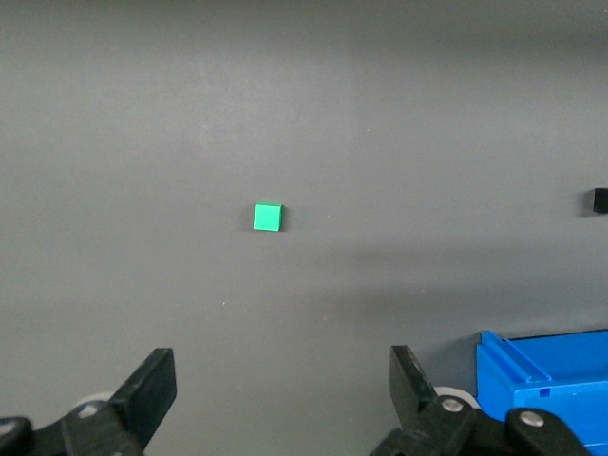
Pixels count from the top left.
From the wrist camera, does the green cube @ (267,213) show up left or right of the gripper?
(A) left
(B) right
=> A
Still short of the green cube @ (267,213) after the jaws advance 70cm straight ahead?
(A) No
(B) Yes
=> A
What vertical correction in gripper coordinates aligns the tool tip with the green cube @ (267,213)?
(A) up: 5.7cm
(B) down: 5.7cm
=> A
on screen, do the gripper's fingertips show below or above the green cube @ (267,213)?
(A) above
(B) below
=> B
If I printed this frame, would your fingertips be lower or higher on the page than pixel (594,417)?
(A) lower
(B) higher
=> B
